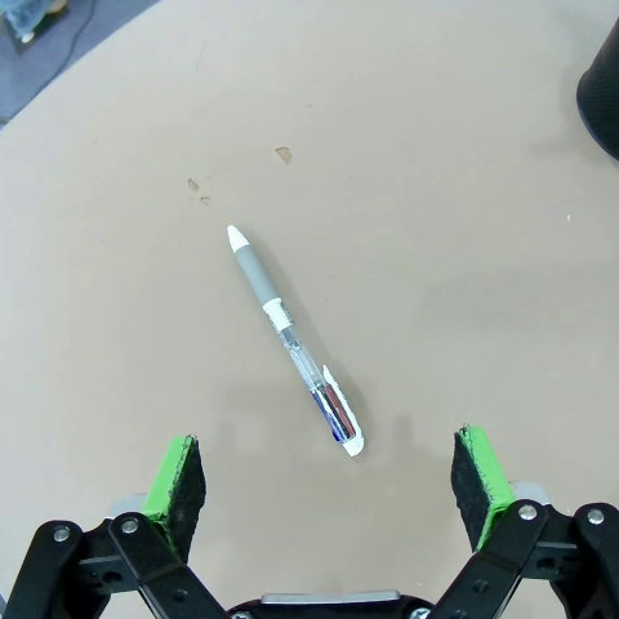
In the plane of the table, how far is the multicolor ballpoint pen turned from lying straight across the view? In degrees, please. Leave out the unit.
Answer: 60
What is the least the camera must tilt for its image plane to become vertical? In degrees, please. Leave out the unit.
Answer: 79
